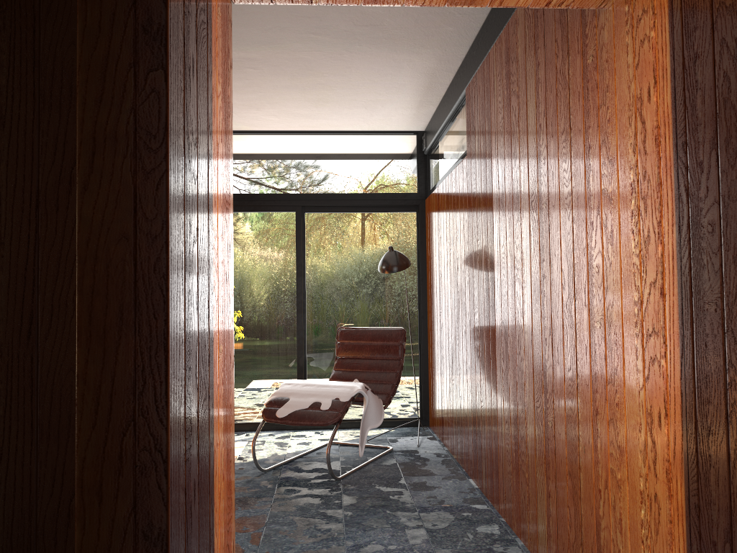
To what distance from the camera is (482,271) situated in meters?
3.53

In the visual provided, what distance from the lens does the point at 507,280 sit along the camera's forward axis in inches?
120

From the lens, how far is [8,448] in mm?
1616

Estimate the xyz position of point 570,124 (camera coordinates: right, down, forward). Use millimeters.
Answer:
(705, -531, 2228)

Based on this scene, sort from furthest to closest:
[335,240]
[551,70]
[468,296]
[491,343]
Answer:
[335,240], [468,296], [491,343], [551,70]

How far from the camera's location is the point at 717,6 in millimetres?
1381

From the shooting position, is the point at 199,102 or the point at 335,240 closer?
the point at 199,102

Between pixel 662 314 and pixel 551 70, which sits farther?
pixel 551 70

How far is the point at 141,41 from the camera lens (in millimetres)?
1087

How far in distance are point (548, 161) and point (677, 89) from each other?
0.91 meters

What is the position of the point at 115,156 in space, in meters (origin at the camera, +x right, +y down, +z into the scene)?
(-0.43, -0.20, 1.08)

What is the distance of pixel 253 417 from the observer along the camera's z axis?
5436mm

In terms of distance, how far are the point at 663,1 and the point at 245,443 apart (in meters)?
4.25

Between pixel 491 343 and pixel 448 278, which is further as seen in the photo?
pixel 448 278

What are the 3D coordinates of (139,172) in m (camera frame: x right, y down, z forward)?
(-0.39, -0.18, 1.08)

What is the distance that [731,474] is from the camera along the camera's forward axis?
4.43ft

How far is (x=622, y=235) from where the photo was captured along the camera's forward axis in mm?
1837

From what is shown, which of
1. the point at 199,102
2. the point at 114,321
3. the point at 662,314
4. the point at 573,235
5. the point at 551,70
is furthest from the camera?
the point at 551,70

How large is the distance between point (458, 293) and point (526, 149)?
160 cm

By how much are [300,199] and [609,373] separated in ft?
12.9

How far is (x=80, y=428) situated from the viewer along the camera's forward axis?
1.05 m

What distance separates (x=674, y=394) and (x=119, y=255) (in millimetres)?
1314

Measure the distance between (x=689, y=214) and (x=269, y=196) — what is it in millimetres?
4349
